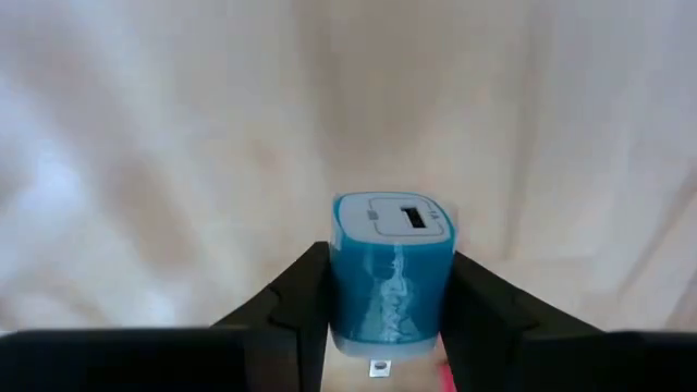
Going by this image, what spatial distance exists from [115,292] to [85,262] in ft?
0.082

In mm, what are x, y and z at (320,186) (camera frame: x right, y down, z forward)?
(-12, -5, 151)

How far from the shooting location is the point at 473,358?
0.245ft

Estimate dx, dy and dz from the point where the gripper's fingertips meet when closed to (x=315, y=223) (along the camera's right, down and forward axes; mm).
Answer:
(-26, -7, 54)

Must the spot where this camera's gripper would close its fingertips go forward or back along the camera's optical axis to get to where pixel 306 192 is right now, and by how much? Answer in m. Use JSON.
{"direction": "forward", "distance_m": 0.044}

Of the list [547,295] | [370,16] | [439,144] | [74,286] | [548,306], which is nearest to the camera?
[548,306]

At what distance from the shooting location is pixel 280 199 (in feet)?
0.515

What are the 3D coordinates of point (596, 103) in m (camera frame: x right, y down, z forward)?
(0.087, -0.033, 0.123)

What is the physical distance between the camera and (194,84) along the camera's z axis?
12.9cm

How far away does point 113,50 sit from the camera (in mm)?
124

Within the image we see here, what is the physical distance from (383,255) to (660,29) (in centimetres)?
11.5

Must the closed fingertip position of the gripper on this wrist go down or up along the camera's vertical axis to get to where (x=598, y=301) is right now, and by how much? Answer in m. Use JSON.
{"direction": "down", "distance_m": 0.034}

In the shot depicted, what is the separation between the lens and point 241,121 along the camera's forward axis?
0.136 meters

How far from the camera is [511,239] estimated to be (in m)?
0.161

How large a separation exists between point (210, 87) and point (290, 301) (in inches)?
3.72

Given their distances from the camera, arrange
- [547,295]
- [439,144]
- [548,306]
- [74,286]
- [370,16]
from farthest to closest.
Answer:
[74,286], [547,295], [439,144], [370,16], [548,306]

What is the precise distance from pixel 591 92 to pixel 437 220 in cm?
8.3

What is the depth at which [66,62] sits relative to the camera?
5.02 inches

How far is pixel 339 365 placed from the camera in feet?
0.758

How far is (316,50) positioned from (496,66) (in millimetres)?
61

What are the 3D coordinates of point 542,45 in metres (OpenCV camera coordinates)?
(0.063, -0.050, 0.114)

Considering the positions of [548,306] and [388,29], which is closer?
[548,306]

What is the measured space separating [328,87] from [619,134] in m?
0.108

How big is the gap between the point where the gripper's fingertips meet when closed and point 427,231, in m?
0.031

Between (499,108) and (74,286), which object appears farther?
(74,286)

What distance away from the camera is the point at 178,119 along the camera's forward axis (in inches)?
5.41

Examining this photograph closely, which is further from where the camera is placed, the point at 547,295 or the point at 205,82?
the point at 547,295
